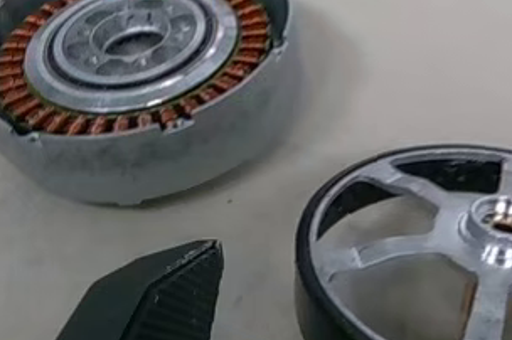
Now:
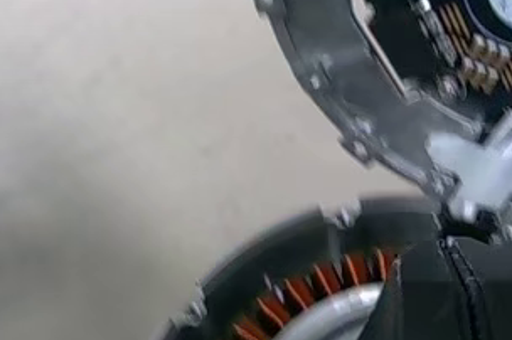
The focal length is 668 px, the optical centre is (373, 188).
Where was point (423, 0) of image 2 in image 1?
out of view
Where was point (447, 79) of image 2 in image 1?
out of view
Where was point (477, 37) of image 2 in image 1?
out of view
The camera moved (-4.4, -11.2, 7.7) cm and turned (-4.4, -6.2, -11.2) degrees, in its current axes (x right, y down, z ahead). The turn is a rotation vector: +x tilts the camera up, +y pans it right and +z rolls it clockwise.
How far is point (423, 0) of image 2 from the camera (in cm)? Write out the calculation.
In image 1: out of view, so can't triangulate
Depth by eye ~ 11.5 cm
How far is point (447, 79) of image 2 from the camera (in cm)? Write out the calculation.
In image 1: out of view, so can't triangulate
Depth by eye ~ 12.3 cm
